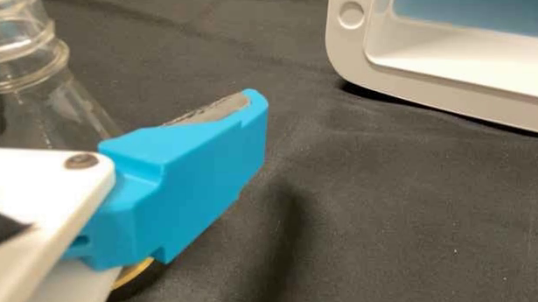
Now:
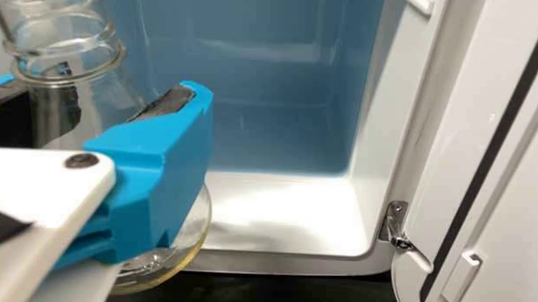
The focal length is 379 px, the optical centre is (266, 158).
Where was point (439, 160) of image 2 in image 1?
out of view
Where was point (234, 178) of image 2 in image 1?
[524, 42]
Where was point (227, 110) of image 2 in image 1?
out of view
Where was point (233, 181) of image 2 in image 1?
[524, 45]
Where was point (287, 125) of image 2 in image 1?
out of view
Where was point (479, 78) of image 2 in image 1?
out of view
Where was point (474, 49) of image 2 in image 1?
out of view
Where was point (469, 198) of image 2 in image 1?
out of view
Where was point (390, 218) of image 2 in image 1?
out of view
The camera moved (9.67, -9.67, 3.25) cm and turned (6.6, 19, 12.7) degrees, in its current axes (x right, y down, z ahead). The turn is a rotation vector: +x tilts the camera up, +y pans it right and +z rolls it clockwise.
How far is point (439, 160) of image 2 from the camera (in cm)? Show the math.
In image 1: out of view, so can't triangulate
Depth by eye ~ 19.4 cm
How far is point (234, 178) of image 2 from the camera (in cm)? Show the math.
In image 1: (524, 42)
Lens distortion: small
Corrected for the turn = (524, 42) rotated by (-6.6, -19, -12.7) degrees = (344, 68)
Shift in x = 344 - 234 = 110 px
Pixels from centre = 344 - 266 = 78 px
Depth = (focal length * move right - pixels from centre * move ahead) / shift = (379 * 9.67 - 78 * 3.25) / 110 = (3664.93 - 253.5) / 110 = 3411.43 / 110 = 31.0 cm
